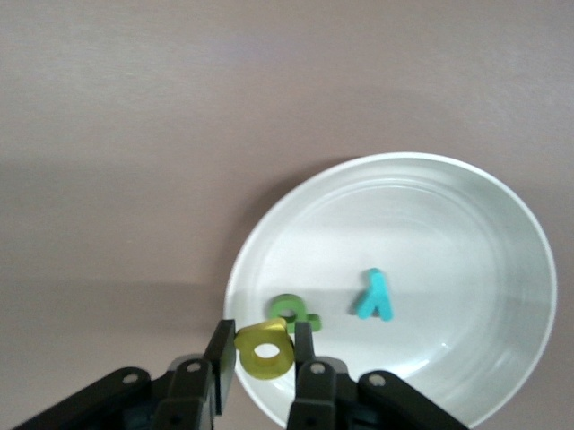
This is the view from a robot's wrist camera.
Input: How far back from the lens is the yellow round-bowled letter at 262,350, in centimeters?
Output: Maybe 16.6 centimeters.
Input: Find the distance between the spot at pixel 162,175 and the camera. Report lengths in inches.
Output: Roughly 8.2 inches from the viewpoint.
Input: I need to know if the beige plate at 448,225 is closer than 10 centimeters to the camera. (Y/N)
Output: N
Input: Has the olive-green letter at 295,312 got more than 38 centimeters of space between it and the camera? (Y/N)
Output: N
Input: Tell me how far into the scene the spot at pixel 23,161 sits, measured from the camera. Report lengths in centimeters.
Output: It's about 20.2 centimeters away.
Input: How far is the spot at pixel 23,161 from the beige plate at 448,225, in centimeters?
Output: Somewhere around 25.8 centimeters.
